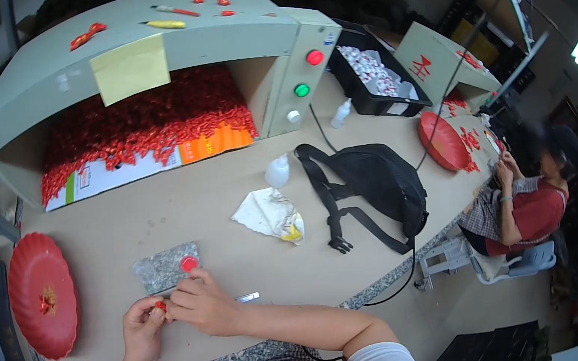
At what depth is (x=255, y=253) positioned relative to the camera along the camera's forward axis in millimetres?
396

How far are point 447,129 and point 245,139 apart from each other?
2.840 feet

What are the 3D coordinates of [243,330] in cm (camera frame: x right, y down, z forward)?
(-6.6, 21.2, 27.0)

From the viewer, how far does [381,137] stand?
64.5 centimetres

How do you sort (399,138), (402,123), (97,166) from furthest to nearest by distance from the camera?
(402,123) → (399,138) → (97,166)

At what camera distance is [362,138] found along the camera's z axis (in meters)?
0.612

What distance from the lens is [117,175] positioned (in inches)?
15.21

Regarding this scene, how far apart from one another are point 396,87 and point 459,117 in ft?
1.845

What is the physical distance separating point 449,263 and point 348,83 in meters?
1.163

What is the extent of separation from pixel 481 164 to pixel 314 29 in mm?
1033

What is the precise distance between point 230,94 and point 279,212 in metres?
0.322

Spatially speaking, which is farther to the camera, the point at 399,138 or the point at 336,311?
the point at 399,138

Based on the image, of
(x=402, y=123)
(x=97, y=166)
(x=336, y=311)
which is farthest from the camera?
(x=402, y=123)

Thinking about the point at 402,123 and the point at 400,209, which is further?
the point at 402,123

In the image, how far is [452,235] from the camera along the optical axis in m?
1.053

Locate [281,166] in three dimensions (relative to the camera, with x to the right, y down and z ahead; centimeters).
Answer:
(-1.4, -2.6, 42.6)

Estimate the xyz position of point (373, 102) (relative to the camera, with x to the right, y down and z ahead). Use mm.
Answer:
(253, -237, 636)

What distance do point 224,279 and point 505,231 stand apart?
3.481 ft

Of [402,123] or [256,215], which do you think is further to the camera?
[402,123]

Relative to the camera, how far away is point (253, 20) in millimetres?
265

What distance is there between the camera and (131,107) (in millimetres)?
448

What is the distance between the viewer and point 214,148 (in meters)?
0.468

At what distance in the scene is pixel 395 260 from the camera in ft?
1.481
